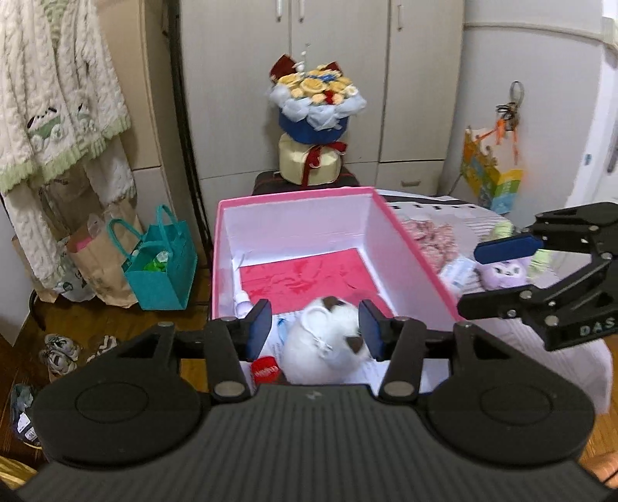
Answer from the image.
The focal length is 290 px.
Q1. is the spot at 171,195 nearer to camera compared to the spot at 336,48
(Y/N)
A1. N.

Q2. Compare the depth of the flower bouquet at 315,128 and the spot at 360,295; which is closer to the camera?
A2. The spot at 360,295.

Q3. Which one's nearer, the pink box at 417,251 or the spot at 200,267?
A3. The pink box at 417,251.

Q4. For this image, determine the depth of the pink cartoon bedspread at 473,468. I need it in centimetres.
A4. No pink cartoon bedspread visible.

